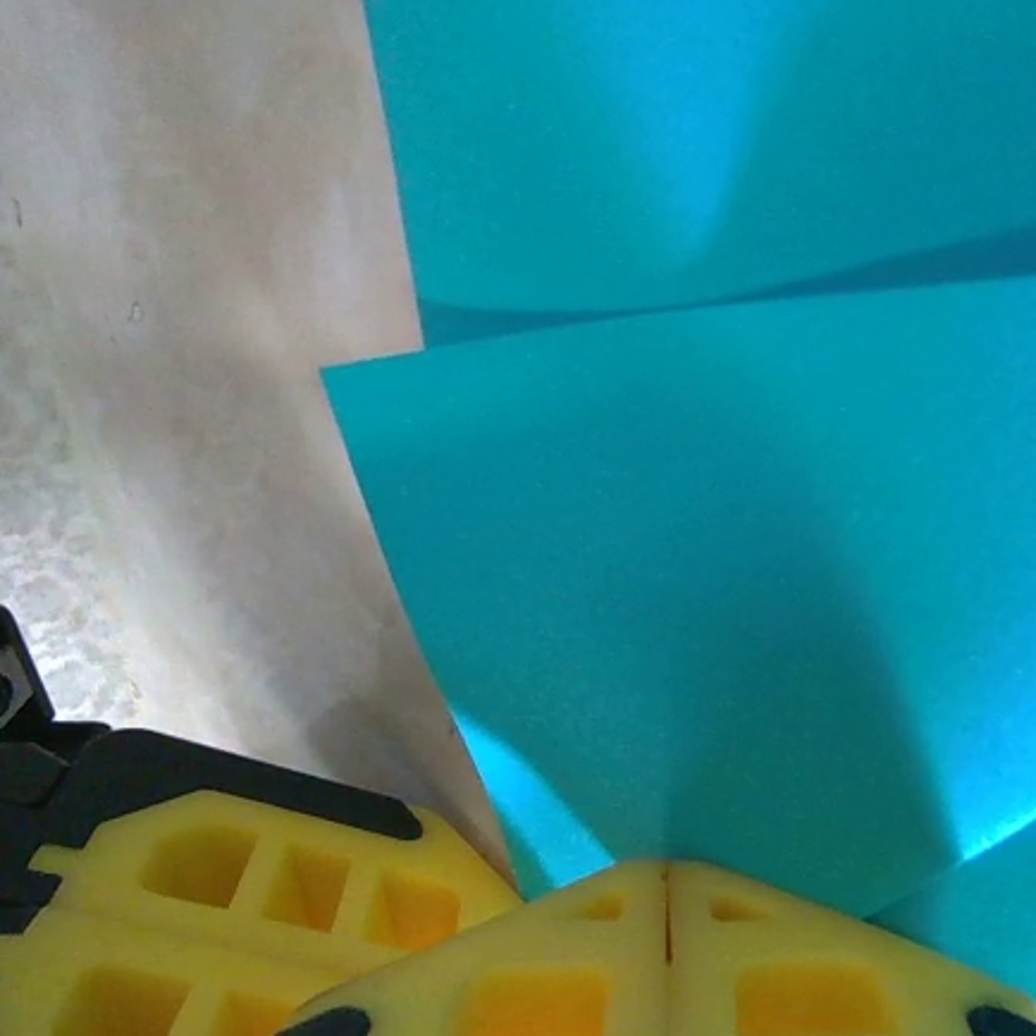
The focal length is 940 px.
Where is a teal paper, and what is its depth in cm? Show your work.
Pixel: (798, 593)
Endpoints: (873, 294), (930, 876)
Size in pixels = sqrt((930 - 873)^2 + (876 - 294)^2) = 585 px
Real size ≈ 4.3 cm
Depth = focal length * real size / size in pixels = 940 * 4.3 / 585 = 6.9 cm
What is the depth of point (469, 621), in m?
0.107
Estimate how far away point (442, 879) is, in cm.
11.2
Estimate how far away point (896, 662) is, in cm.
6.8
